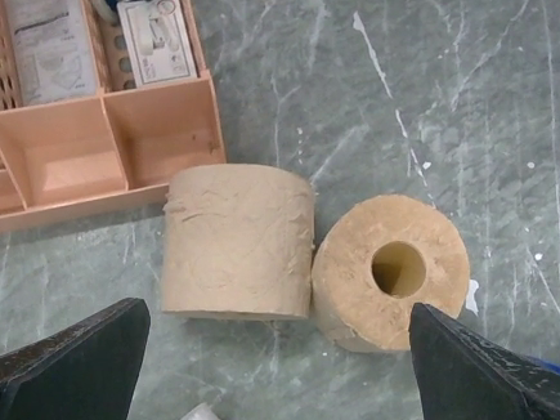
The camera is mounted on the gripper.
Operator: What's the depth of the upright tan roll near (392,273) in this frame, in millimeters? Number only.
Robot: 403
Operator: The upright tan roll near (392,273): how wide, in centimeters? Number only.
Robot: 11.4
